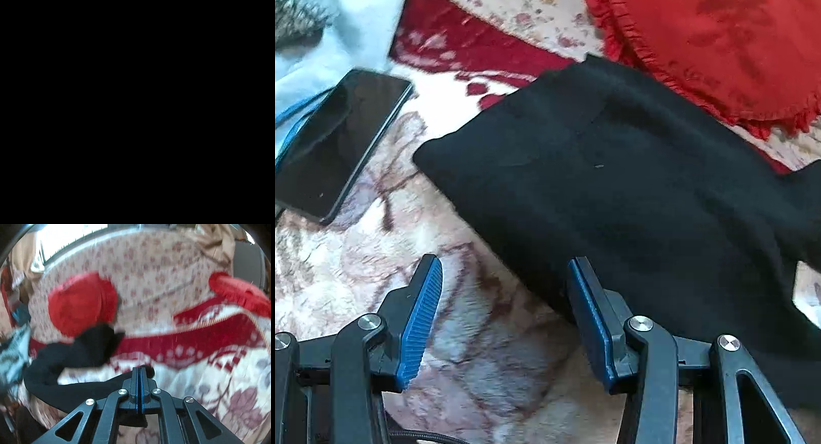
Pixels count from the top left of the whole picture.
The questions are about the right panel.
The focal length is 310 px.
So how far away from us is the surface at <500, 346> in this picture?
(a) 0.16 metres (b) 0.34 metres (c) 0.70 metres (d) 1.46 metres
a
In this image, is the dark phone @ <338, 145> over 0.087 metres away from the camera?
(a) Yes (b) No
a
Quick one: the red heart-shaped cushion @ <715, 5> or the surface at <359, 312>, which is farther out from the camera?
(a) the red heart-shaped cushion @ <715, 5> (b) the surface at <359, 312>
a
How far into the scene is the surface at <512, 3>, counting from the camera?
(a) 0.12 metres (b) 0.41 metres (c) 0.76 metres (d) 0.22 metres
b
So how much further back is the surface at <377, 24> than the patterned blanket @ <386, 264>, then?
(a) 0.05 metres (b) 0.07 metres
b
